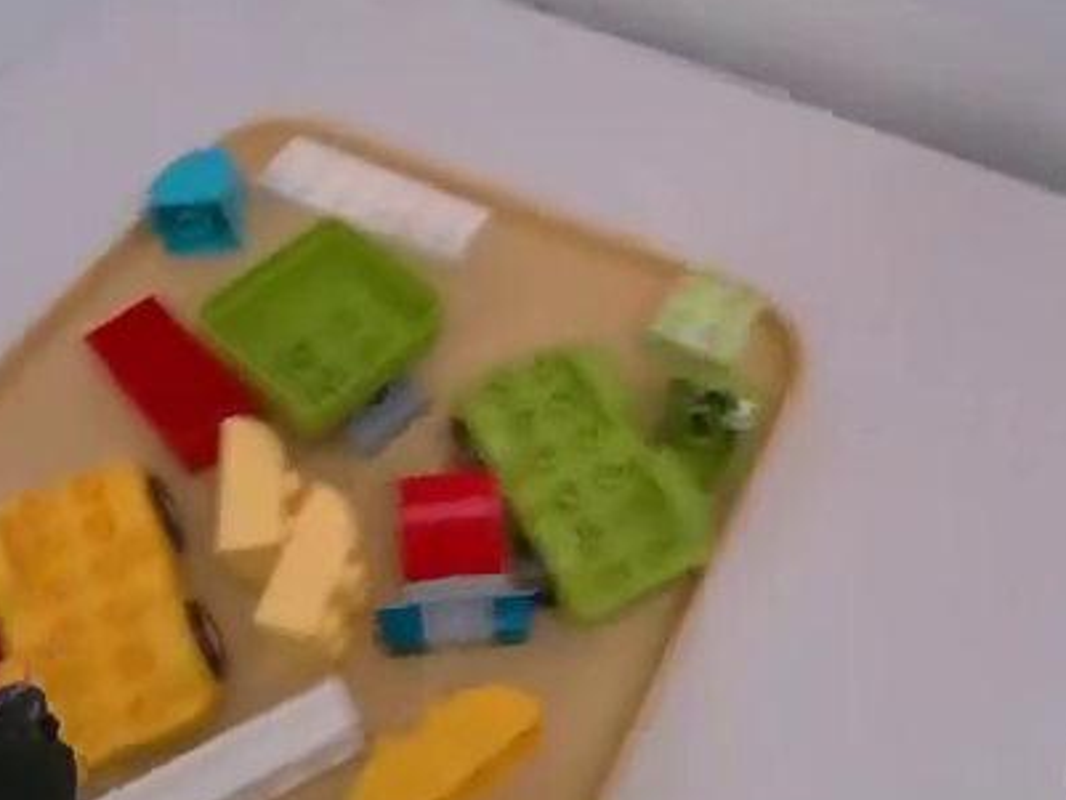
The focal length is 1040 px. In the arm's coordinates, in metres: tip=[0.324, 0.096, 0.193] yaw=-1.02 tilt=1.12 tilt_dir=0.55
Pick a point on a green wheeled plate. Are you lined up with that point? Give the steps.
Green wheeled plate: at (586, 479)
Going straight down, the gripper lands: below the image
Offset right in the image ≈ 0.010 m
Offset up in the image ≈ 0.151 m
Image right, in the arm's axes = (cos(yaw), sin(yaw)) = (cos(-1.02), sin(-1.02)) = (0.523, -0.852)
Image up, in the arm's axes = (-sin(yaw), cos(yaw)) = (0.852, 0.523)
Move = offset right · image right + offset up · image up = 0.010 · (0.523, -0.852) + 0.151 · (0.852, 0.523) = (0.134, 0.070) m
New position = tip + move = (0.324, 0.096) + (0.134, 0.070) = (0.458, 0.166) m
Length of the move = √(0.134² + 0.070²) = 0.151 m
Lined up (within 0.02 m)? 0.151 ≥ 0.02, so no
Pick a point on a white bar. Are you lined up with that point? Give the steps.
White bar: at (216, 774)
Going straight down, the gripper lands: below the image
Offset right in the image ≈ -0.089 m
Offset up in the image ≈ 0.054 m
Image right, in the arm's axes = (cos(yaw), sin(yaw)) = (cos(-1.02), sin(-1.02)) = (0.523, -0.852)
Image up, in the arm's axes = (-sin(yaw), cos(yaw)) = (0.852, 0.523)
Move = offset right · image right + offset up · image up = -0.089 · (0.523, -0.852) + 0.054 · (0.852, 0.523) = (-0.001, 0.104) m
New position = tip + move = (0.324, 0.096) + (-0.001, 0.104) = (0.323, 0.200) m
Length of the move = √((-0.001)² + 0.104²) = 0.104 m
Lined up (within 0.02 m)? 0.104 ≥ 0.02, so no
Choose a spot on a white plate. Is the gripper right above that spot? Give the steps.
White plate: at (376, 198)
Going straight down, the gripper lands: below the image
Offset right in the image ≈ -0.074 m
Offset up in the image ≈ 0.294 m
Image right, in the arm's axes = (cos(yaw), sin(yaw)) = (cos(-1.02), sin(-1.02)) = (0.523, -0.852)
Image up, in the arm's axes = (-sin(yaw), cos(yaw)) = (0.852, 0.523)
Move = offset right · image right + offset up · image up = -0.074 · (0.523, -0.852) + 0.294 · (0.852, 0.523) = (0.212, 0.217) m
New position = tip + move = (0.324, 0.096) + (0.212, 0.217) = (0.536, 0.313) m
Length of the move = √(0.212² + 0.217²) = 0.303 m
Lined up (within 0.02 m)? 0.303 ≥ 0.02, so no
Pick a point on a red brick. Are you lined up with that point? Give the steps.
Red brick: at (455, 524)
Going straight down, the gripper lands: below the image
Offset right in the image ≈ -0.031 m
Offset up in the image ≈ 0.134 m
Image right, in the arm's axes = (cos(yaw), sin(yaw)) = (cos(-1.02), sin(-1.02)) = (0.523, -0.852)
Image up, in the arm's axes = (-sin(yaw), cos(yaw)) = (0.852, 0.523)
Move = offset right · image right + offset up · image up = -0.031 · (0.523, -0.852) + 0.134 · (0.852, 0.523) = (0.098, 0.096) m
New position = tip + move = (0.324, 0.096) + (0.098, 0.096) = (0.422, 0.192) m
Length of the move = √(0.098² + 0.096²) = 0.137 m
Lined up (within 0.02 m)? 0.137 ≥ 0.02, so no
